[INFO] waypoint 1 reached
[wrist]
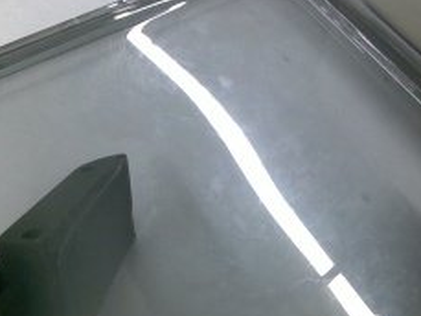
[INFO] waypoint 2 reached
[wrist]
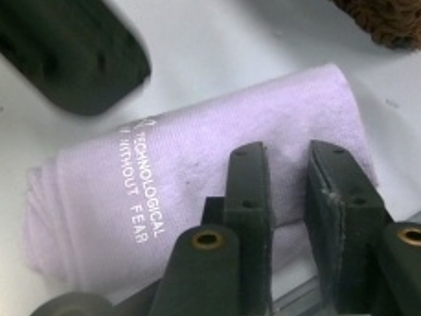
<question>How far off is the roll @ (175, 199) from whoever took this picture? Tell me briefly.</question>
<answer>Close to 9.5 centimetres.</answer>
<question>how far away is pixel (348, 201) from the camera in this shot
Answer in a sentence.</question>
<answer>It's 6.9 centimetres away.</answer>
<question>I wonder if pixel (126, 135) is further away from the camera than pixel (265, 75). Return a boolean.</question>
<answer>False</answer>
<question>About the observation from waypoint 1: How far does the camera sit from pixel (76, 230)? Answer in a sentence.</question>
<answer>I'd estimate 6.4 centimetres.</answer>
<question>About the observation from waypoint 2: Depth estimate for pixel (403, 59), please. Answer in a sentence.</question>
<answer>It's about 13.7 centimetres away.</answer>
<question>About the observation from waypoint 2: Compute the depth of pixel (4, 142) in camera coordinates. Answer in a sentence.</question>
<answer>The depth is 16.6 centimetres.</answer>
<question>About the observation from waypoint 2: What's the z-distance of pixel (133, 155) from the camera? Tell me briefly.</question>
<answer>11.1 centimetres, roughly.</answer>
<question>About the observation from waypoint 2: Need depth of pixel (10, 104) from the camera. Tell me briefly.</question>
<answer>17.7 centimetres.</answer>
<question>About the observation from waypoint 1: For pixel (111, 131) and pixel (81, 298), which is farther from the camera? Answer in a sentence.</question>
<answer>Pixel (111, 131), it's more distant.</answer>
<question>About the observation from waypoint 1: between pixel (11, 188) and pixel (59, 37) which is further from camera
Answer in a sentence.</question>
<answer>Pixel (59, 37) is the farther one.</answer>
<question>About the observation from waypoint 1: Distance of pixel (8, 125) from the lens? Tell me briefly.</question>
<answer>Depth: 12.7 centimetres.</answer>
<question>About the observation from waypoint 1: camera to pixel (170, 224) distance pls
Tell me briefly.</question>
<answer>10.8 centimetres or so.</answer>
